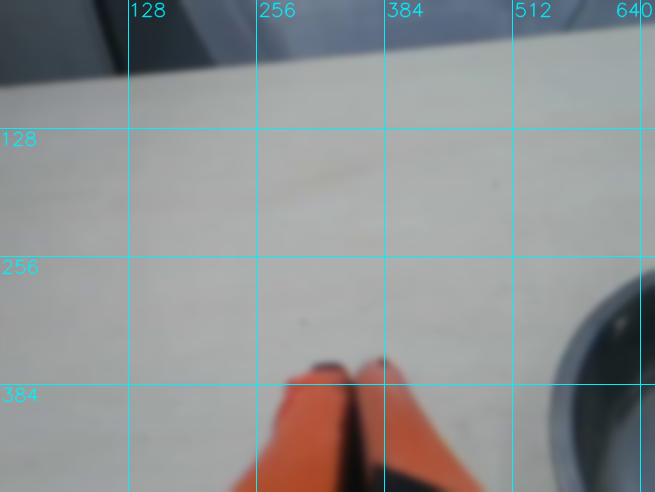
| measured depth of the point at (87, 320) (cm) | 42.6 |
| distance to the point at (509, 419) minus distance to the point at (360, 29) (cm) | -49.2 |
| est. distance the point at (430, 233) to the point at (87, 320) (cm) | 20.6 |
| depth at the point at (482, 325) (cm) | 38.9 |
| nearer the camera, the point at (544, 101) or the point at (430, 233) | point at (430, 233) |
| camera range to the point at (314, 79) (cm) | 67.2 |
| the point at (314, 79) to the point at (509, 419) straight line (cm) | 41.4 |
